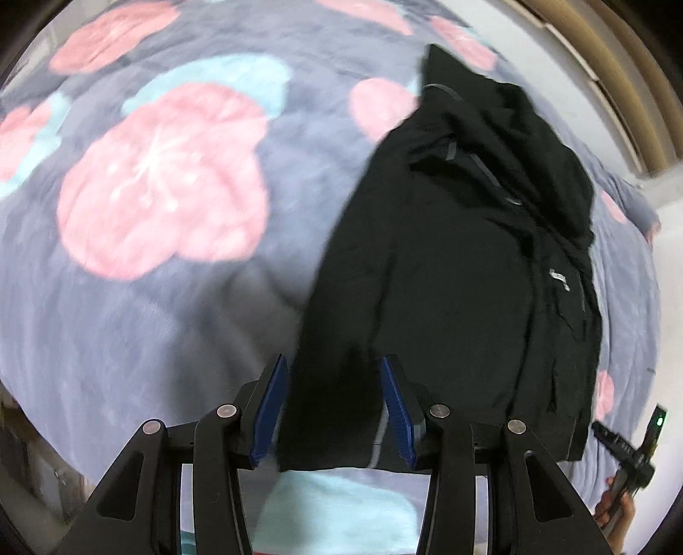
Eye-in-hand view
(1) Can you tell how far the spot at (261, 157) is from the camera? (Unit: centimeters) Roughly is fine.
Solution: ~21 cm
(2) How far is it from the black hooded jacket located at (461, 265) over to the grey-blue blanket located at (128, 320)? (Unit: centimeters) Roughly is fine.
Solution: ~28 cm
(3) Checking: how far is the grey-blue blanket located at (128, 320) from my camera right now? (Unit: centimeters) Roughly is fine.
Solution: ~15 cm
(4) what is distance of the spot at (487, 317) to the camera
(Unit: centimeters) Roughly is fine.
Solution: ~22 cm
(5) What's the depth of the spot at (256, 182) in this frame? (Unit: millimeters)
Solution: ~200 mm
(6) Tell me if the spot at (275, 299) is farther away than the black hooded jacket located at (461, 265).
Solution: no
